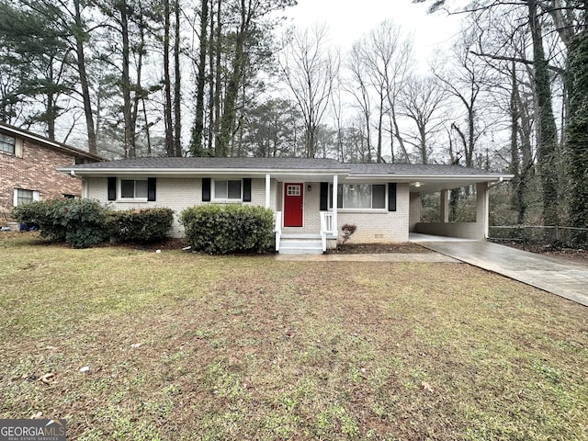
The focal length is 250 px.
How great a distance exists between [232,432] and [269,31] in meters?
18.3

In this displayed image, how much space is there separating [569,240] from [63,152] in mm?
23559

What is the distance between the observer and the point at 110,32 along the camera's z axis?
15102 mm

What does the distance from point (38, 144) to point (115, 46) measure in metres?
7.55

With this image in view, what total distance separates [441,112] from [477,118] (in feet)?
8.68

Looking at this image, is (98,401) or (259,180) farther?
(259,180)

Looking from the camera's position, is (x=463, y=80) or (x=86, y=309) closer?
(x=86, y=309)

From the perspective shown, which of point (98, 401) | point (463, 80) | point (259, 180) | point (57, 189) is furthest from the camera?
point (463, 80)

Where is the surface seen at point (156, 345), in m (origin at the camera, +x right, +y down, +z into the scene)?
(-1.36, 1.25, 2.44)

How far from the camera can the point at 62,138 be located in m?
20.0

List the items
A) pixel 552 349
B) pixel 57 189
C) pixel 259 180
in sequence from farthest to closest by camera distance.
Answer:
pixel 57 189 → pixel 259 180 → pixel 552 349

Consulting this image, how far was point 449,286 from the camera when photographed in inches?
175

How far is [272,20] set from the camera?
14.6 meters

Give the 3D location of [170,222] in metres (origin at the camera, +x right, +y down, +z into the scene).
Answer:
(-4.39, 0.08, 8.73)

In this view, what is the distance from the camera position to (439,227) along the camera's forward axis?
1215 cm

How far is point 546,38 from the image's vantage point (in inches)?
438

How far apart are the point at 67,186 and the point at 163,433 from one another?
17839mm

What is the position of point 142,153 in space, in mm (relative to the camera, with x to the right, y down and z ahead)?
(-13238, -5834, 21547)

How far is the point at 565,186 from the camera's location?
8922mm

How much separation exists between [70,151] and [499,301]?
1962 centimetres

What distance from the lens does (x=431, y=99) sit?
1864 centimetres

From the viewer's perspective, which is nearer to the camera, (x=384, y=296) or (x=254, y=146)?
(x=384, y=296)

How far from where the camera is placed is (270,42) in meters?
15.0
